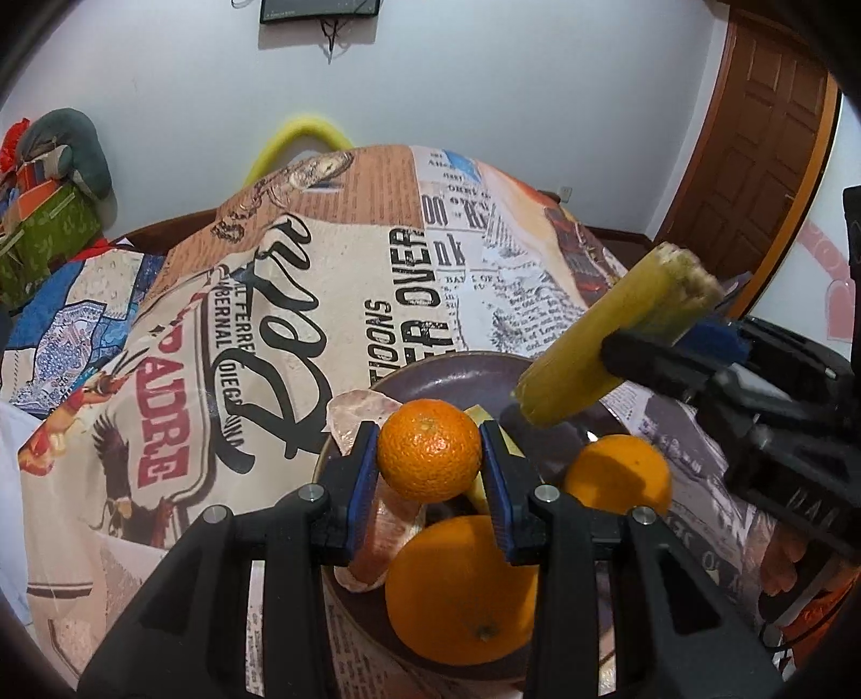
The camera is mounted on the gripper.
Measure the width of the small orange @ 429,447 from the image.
approximately 34 mm
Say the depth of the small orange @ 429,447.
approximately 98 mm
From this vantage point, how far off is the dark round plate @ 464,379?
approximately 203 mm
